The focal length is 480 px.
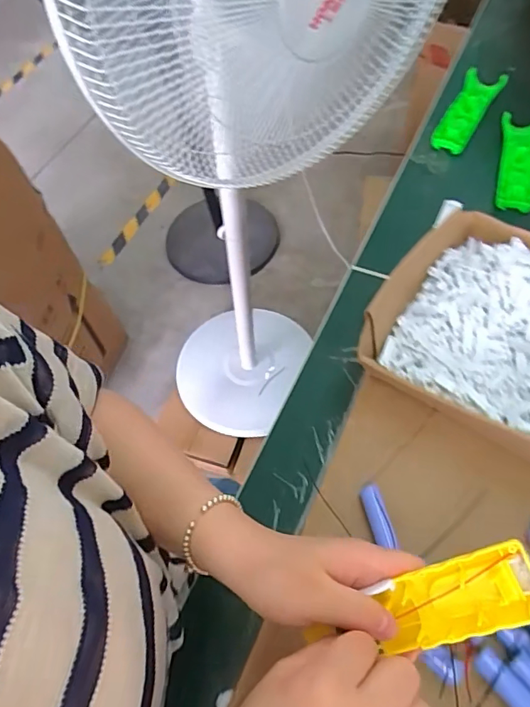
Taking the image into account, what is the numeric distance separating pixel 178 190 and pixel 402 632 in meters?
1.558

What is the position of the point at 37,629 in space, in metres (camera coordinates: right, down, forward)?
(-0.098, 0.121, 0.208)

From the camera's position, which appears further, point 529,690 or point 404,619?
point 529,690

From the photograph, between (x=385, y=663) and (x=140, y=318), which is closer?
(x=385, y=663)

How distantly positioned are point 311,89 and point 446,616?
476mm

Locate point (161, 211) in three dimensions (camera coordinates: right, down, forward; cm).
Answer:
(-33.0, -45.7, 161.9)

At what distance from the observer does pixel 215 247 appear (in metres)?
1.474

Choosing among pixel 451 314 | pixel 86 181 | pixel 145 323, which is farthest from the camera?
pixel 86 181

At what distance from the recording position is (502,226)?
20.25 inches

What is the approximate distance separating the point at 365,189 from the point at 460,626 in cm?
142.0

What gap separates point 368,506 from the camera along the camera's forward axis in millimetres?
404

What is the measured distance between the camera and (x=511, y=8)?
884 millimetres

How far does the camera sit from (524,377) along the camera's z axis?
44.9cm

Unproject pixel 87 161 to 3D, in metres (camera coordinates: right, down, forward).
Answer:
(-0.659, -0.714, 1.900)

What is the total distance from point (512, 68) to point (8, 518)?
86.9cm

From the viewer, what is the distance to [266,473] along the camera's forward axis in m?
0.459

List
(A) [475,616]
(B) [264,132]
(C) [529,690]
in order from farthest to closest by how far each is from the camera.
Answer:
1. (B) [264,132]
2. (C) [529,690]
3. (A) [475,616]

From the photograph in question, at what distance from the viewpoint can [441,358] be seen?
0.456 m

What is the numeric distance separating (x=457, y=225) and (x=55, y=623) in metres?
0.501

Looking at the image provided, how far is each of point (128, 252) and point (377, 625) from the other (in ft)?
4.956

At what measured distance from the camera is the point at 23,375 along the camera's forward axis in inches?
10.66

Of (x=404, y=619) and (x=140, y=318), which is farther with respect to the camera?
(x=140, y=318)

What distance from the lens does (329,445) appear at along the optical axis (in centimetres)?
46.3
